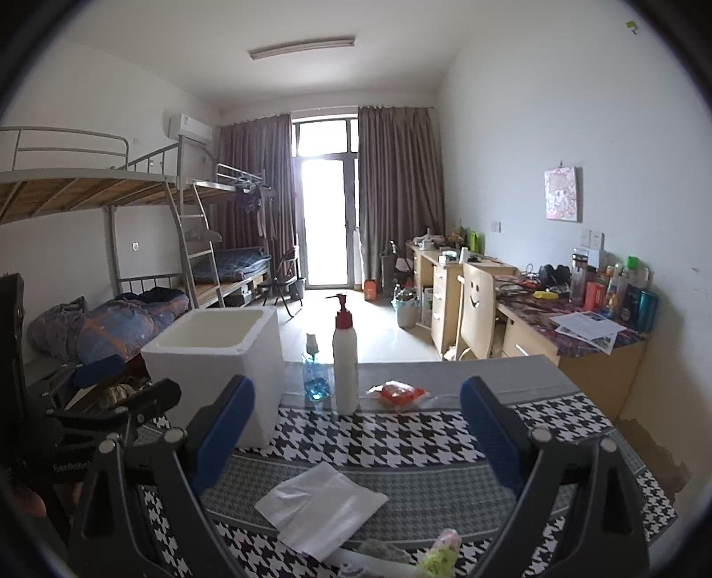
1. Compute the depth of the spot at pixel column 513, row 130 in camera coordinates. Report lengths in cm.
approximately 145.0 centimetres
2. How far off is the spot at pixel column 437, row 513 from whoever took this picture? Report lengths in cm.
approximately 23.0 centimetres
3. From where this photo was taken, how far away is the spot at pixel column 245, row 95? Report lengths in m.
approximately 2.901 metres
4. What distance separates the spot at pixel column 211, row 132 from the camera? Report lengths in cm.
approximately 300.2 centimetres
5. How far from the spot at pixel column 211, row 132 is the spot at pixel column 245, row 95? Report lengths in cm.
approximately 74.9 centimetres
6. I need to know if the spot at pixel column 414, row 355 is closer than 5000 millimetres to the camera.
yes
